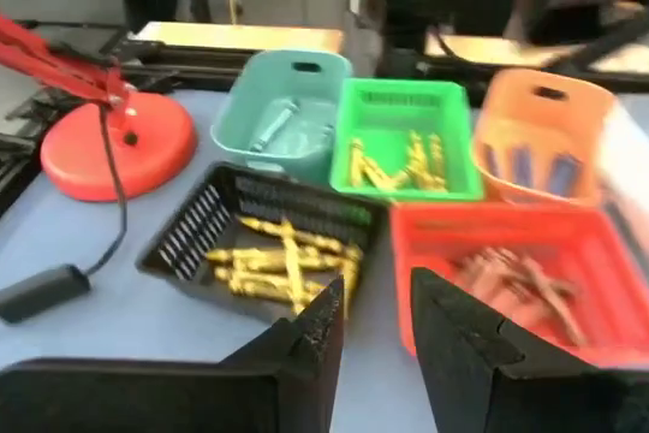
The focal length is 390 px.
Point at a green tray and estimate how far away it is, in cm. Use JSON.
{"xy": [390, 107], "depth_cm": 40.2}
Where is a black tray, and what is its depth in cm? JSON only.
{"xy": [239, 191], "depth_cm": 33.1}
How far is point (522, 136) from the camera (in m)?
0.40
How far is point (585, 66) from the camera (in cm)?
39.2
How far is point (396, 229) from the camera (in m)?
0.27
